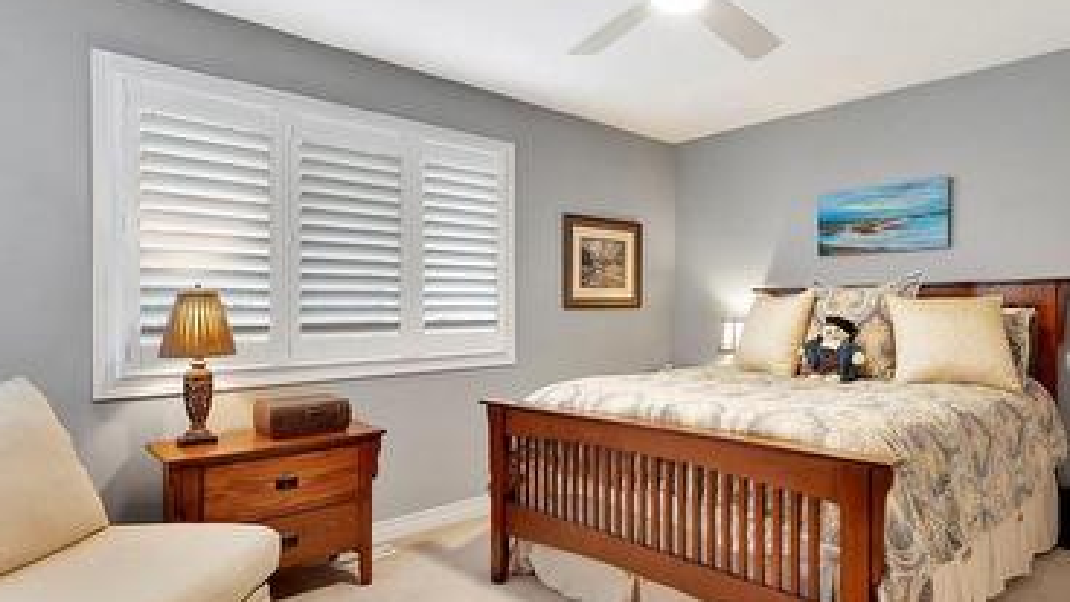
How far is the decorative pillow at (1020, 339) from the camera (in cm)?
319.5
